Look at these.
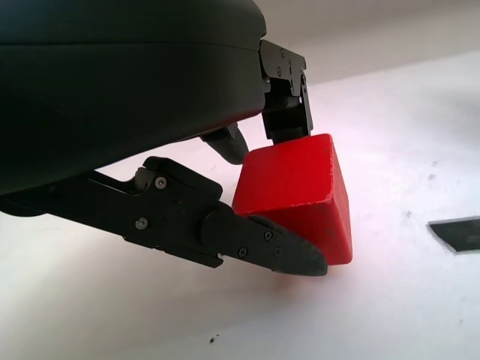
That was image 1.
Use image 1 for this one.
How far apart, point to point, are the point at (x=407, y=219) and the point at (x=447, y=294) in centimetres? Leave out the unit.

5.2

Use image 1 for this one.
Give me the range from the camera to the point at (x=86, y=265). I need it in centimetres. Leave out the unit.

21.9

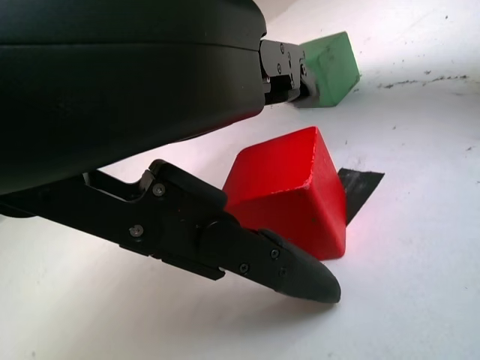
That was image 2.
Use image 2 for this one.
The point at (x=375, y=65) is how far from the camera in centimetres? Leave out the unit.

22.6

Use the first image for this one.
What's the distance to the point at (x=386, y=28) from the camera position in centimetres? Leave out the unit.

41.1

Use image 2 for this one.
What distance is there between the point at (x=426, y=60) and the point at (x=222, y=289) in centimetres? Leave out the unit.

19.8

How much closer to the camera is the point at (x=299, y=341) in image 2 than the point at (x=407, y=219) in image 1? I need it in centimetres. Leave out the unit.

6.5

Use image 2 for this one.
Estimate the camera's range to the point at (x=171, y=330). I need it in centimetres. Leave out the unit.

13.9

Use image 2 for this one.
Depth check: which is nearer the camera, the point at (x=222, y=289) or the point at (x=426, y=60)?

point at (x=222, y=289)

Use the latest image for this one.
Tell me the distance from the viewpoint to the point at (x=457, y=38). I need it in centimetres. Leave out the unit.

19.8

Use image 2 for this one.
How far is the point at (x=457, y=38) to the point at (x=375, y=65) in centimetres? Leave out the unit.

5.2

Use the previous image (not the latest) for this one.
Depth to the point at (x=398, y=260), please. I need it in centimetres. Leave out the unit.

15.0

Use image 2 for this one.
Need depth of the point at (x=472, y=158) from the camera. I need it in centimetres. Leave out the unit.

12.7

